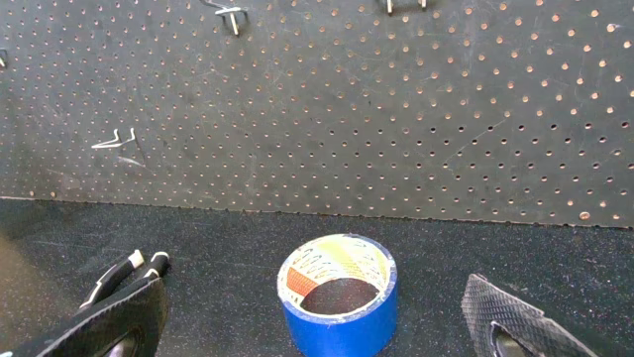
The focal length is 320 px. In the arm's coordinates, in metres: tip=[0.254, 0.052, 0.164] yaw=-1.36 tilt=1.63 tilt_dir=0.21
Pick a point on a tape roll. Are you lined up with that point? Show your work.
Tape roll: pixel (337, 297)
Where the gripper would land if lowered vertically: below the picture
Offset right in the picture ≈ -0.012 m
Offset up in the picture ≈ 0.121 m
Picture right, in the arm's axes = (cos(yaw), sin(yaw)) = (cos(-1.36), sin(-1.36)) = (0.209, -0.978)
Picture up, in the arm's axes = (-sin(yaw), cos(yaw)) = (0.978, 0.209)
Move = offset right × picture right + offset up × picture up = -0.012 × (0.209, -0.978) + 0.121 × (0.978, 0.209) = (0.116, 0.037) m
Goal = tip + move = (0.254, 0.052) + (0.116, 0.037) = (0.370, 0.089) m
Distance to move = √(0.116² + 0.037²) = 0.122 m
Lined up (within 0.02 m)? 0.122 ≥ 0.02, so no
